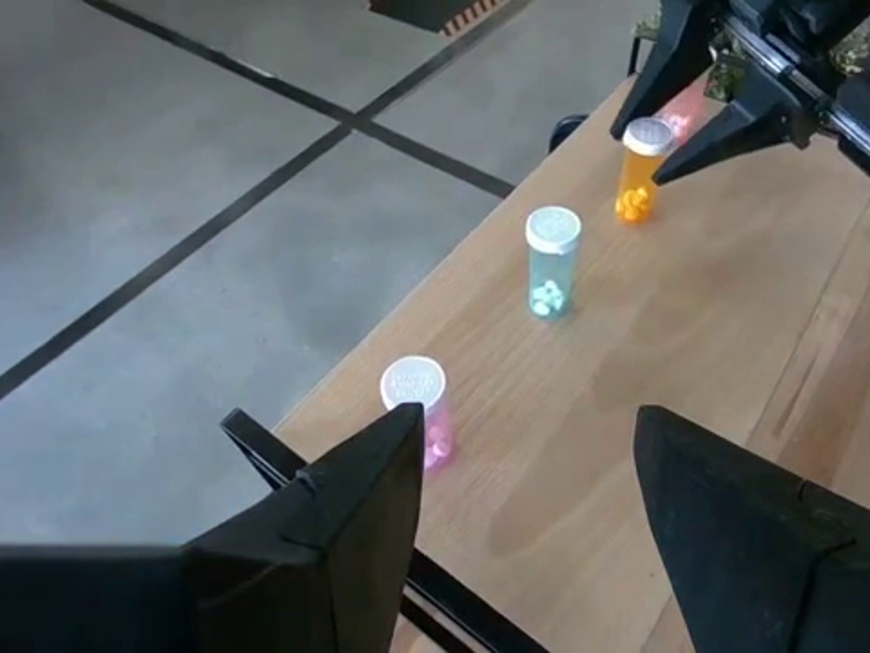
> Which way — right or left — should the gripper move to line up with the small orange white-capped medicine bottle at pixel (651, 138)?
Right.
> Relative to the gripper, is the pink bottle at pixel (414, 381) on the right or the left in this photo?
Left.
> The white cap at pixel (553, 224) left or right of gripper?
Right.
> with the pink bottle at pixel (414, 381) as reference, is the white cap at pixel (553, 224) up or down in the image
Up.
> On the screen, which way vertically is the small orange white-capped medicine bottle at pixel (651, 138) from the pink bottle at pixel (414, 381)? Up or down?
Up.
